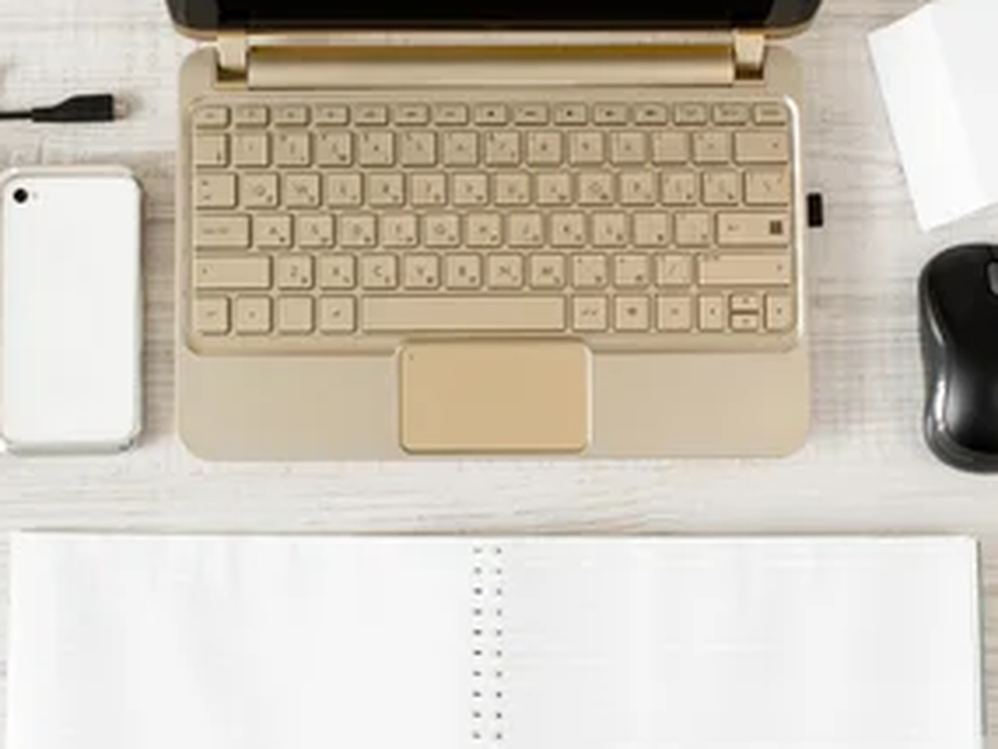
The longest side of the laptop keyboard at column 491, row 218 is approximately twenty-four centimetres.
